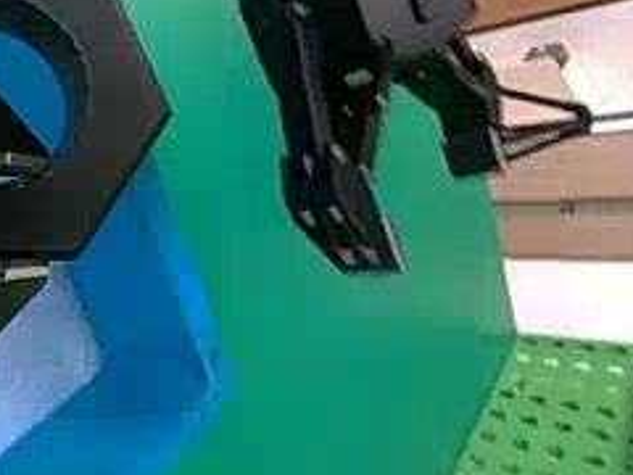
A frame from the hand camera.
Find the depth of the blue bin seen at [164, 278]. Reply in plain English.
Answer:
0.313 metres or so.
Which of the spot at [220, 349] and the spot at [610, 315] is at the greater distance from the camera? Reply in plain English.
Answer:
It's the spot at [610, 315].
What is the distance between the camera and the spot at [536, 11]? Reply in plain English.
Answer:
1.669 metres or so.
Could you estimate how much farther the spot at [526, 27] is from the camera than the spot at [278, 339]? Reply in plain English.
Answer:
About 1.279 metres further away.
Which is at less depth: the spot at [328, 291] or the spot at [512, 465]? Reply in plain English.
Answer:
The spot at [328, 291] is nearer the lens.
